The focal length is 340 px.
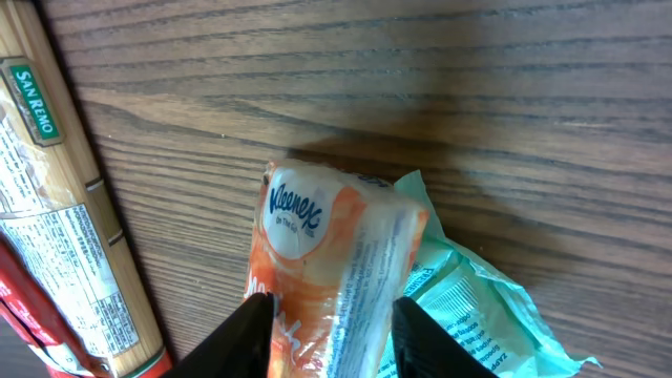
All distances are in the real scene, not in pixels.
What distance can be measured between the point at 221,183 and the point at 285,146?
3.6cm

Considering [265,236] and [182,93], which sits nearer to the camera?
[265,236]

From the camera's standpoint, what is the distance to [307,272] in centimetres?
8.9

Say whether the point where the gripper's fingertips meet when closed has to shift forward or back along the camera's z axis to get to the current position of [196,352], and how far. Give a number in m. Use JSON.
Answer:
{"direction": "back", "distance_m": 0.033}

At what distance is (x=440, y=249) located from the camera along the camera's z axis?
10.5 cm

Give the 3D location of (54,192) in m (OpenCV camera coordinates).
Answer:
(-0.117, 0.002, 0.141)

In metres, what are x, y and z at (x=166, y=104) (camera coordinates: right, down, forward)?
(-0.068, -0.034, 0.137)

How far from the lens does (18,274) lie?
0.492 ft

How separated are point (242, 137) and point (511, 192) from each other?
0.10 meters

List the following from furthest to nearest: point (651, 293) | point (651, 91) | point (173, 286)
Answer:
point (173, 286) → point (651, 293) → point (651, 91)

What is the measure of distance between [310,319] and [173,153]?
0.10m

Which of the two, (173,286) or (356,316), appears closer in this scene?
(356,316)

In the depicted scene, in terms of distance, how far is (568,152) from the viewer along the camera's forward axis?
0.10 meters

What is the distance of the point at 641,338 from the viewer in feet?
0.41

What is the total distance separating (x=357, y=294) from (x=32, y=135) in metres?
0.14

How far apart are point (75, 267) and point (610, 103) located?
21.2cm

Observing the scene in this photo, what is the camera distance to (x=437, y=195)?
0.12 metres

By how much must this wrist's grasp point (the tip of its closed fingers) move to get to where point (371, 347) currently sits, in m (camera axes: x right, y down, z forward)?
(0.011, 0.010, 0.001)

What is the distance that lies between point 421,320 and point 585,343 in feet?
0.33

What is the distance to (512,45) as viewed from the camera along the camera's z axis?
0.10 metres

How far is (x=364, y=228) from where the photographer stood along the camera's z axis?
86 mm

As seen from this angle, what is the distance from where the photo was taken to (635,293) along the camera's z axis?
11.7cm

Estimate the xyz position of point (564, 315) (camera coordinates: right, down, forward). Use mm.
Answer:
(88, 49, 128)

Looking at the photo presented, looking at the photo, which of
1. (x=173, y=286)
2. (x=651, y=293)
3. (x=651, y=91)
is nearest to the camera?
(x=651, y=91)

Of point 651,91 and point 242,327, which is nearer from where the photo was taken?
point 242,327

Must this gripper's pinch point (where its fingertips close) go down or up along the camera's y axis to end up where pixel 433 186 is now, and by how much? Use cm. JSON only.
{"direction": "up", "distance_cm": 3.5}

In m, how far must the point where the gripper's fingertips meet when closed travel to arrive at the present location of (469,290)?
0.04
